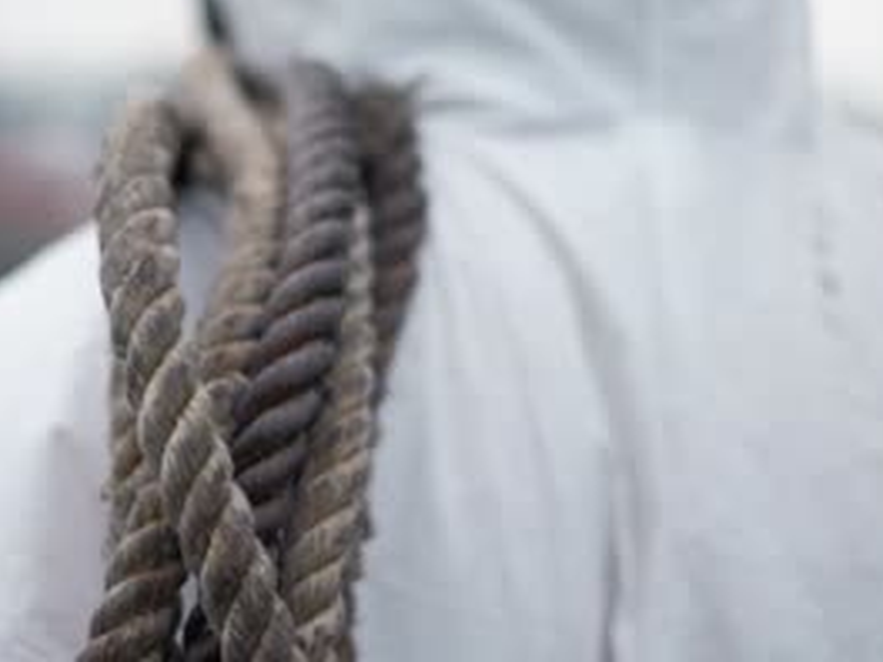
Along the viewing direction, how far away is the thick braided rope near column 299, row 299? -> 42.0 inches
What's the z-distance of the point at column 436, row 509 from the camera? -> 43.6 inches
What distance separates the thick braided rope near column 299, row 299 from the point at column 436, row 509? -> 4.7 inches
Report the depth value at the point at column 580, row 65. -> 48.7 inches
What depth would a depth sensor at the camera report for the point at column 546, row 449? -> 44.1 inches
